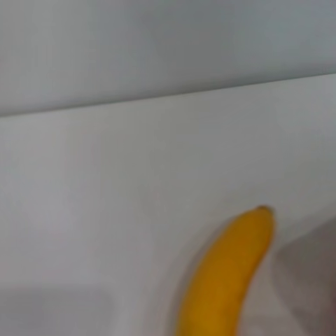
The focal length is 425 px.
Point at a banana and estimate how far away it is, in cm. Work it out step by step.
Position in the image: (226, 280)
Opposite edges: (200, 263), (250, 282)
Span in pixels = √((250 − 200)² + (282 − 263)²) = 53 px
True span ≈ 3.9 cm
Distance from the camera = focal length × true span ÷ span in pixels = 425 × 3.9 ÷ 53 = 31.3 cm
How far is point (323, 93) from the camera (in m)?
0.506
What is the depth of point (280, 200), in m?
0.407
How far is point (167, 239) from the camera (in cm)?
37.3
